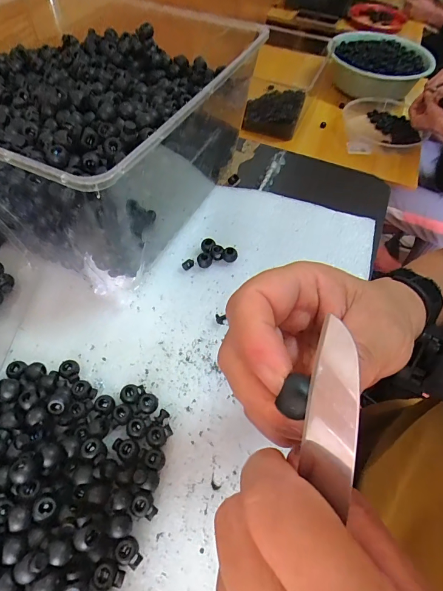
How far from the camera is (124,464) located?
257mm

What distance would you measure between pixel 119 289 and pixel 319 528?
275mm

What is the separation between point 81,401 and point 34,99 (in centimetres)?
26.6

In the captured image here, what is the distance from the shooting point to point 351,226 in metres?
0.40

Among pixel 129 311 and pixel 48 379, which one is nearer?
pixel 48 379

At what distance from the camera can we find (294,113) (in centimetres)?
110.2

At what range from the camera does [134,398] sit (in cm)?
28.1

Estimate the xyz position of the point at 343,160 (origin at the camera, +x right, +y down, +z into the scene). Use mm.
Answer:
(319, -352, 932)

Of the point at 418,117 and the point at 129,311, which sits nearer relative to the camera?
the point at 129,311

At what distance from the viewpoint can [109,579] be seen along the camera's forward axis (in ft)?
0.72

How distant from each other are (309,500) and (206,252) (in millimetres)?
285

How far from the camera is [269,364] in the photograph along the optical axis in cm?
12.8

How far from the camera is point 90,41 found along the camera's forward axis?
42.2 centimetres

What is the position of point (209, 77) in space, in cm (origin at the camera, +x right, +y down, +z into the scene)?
(-1.4, -24.9, 40.8)

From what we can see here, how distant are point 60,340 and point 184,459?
0.15 metres

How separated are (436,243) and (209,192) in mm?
886

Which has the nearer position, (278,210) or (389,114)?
(278,210)

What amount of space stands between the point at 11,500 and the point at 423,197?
101.0cm

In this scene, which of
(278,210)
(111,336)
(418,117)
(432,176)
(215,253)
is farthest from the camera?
(432,176)

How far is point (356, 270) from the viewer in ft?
1.24

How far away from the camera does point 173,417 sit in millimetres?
283

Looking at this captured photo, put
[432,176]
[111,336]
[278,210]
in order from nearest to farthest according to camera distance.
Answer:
[111,336], [278,210], [432,176]

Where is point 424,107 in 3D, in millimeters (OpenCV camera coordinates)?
(458, -425, 805)
